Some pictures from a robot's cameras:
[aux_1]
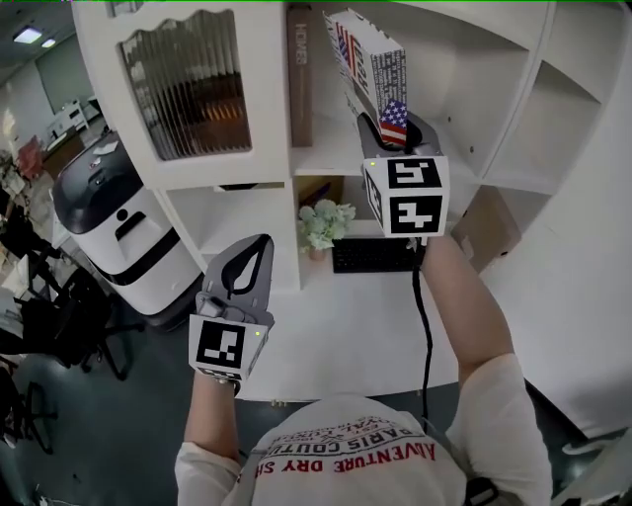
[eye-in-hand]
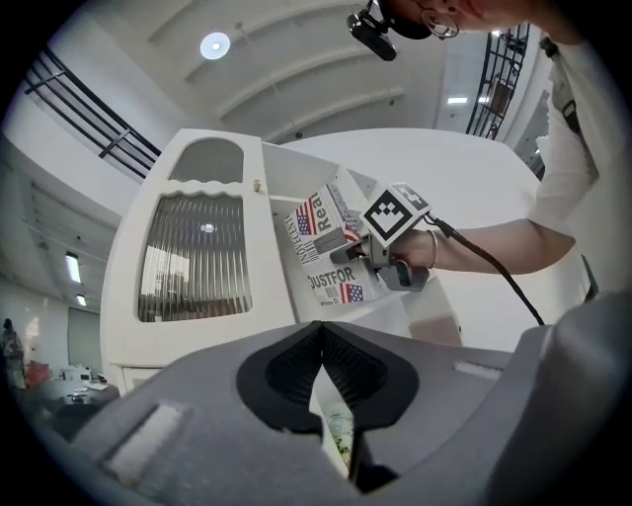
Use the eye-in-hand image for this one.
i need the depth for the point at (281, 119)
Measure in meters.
It's 3.3 metres away.
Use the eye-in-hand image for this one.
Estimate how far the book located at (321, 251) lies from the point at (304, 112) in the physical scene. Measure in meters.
Approximately 5.0 metres.
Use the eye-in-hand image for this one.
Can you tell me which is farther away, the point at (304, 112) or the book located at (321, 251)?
The point at (304, 112) is farther.
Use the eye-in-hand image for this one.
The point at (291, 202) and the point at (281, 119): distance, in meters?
It comes to 4.7 metres.
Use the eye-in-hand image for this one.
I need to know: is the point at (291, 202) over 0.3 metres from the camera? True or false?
true
